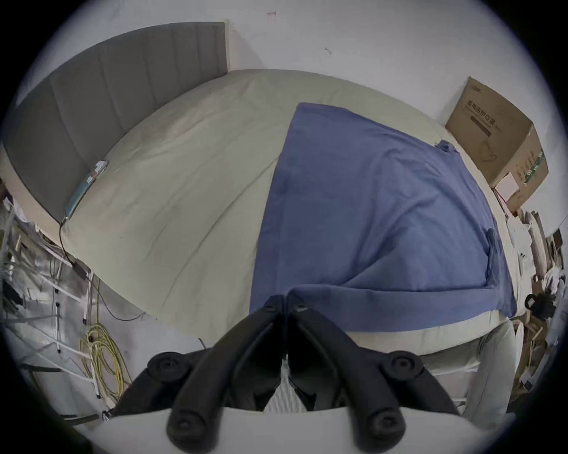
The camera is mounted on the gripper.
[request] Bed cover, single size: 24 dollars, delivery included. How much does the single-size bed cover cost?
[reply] The single-size bed cover costs 24 dollars.
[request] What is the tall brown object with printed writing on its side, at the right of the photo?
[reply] A cardboard box
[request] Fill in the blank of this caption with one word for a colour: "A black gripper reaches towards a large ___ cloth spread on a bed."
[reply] Blue
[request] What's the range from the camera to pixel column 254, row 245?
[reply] 0.166 m
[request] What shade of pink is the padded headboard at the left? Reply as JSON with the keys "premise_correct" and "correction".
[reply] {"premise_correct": false, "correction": "The padded headboard is grey, not pink."}
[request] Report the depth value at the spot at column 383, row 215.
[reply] 0.196 m
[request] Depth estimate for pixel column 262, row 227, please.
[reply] 0.176 m
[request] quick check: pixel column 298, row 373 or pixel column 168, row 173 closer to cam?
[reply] pixel column 298, row 373
